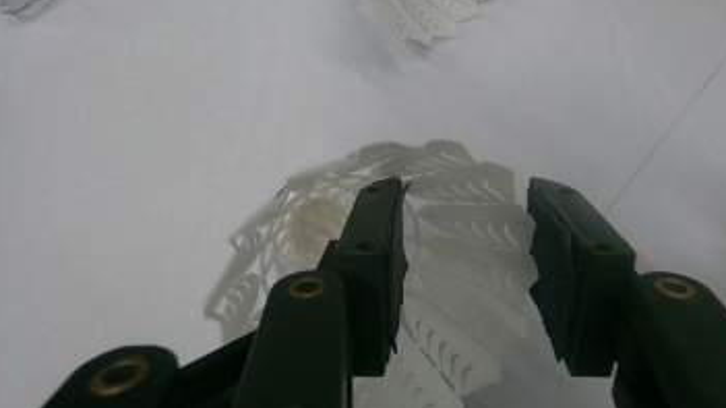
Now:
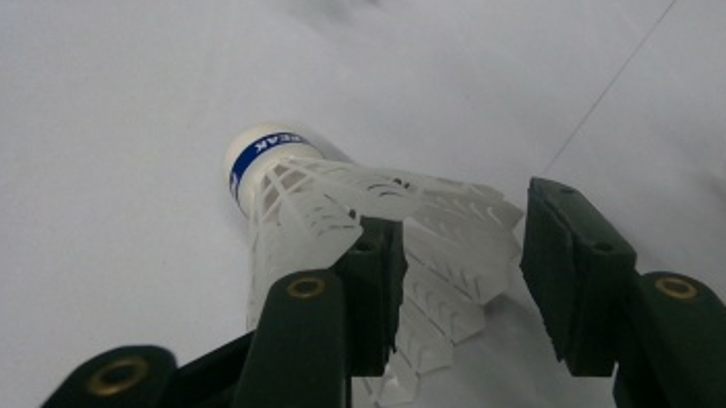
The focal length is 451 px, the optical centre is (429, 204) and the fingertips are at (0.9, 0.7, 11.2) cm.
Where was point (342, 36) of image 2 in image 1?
[391, 87]
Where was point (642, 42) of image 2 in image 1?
[681, 115]
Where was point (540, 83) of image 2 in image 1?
[582, 148]
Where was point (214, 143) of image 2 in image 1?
[264, 186]
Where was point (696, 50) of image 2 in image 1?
out of view
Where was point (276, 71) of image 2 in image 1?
[325, 117]
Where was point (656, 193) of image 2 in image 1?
[693, 266]
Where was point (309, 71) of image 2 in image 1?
[358, 120]
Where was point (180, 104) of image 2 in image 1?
[231, 144]
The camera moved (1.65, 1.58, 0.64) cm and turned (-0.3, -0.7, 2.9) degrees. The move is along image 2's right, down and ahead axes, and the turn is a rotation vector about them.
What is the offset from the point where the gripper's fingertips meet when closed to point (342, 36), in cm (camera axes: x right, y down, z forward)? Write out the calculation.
In image 1: (391, 87)
Lens distortion: small
With the camera's turn undone = (391, 87) rotated by (0.3, 0.7, -2.9) degrees = (391, 87)
Shift in y = 87 - 36 = 51 px
Pixels from centre = 87 - 204 = -117 px
Depth = (focal length * move down - pixels from centre * move ahead) / shift = (451 * 1.58 - (-117) * 0.64) / 51 = (712.58 - (-74.88)) / 51 = 787.46 / 51 = 15.4 cm
Right of the camera = (x - centre x) * depth / focal length = (342 - 429) * 15.4 / 451 = -3.0 cm
Down from the camera = (y - centre y) * depth / focal length = (36 - 204) * 15.4 / 451 = -5.7 cm
From the fingertips = (right, down, depth) - fingertips = (-3.0, -5.7, 15.4) - (0.9, 0.7, 11.2) = (-3.9, -6.4, 4.2) cm
If I closed now, would that point be between the fingertips? no
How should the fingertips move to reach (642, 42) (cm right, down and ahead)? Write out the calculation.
In image 1: (681, 115)
Lens distortion: small
With the camera's turn undone = (681, 115) rotated by (0.3, 0.7, -2.9) degrees = (684, 99)
Shift in y = 99 - 42 = 57 px
Pixels from centre = 99 - 204 = -105 px
Depth = (focal length * move down - pixels from centre * move ahead) / shift = (451 * 1.58 - (-105) * 0.64) / 57 = (712.58 - (-67.2)) / 57 = 779.78 / 57 = 13.7 cm
Right of the camera = (x - centre x) * depth / focal length = (642 - 429) * 13.7 / 451 = 6.5 cm
Down from the camera = (y - centre y) * depth / focal length = (42 - 204) * 13.7 / 451 = -4.9 cm
From the fingertips = (right, down, depth) - fingertips = (6.5, -4.9, 13.7) - (0.9, 0.7, 11.2) = (5.6, -5.6, 2.5) cm
If I closed now, would that point be between the fingertips? no
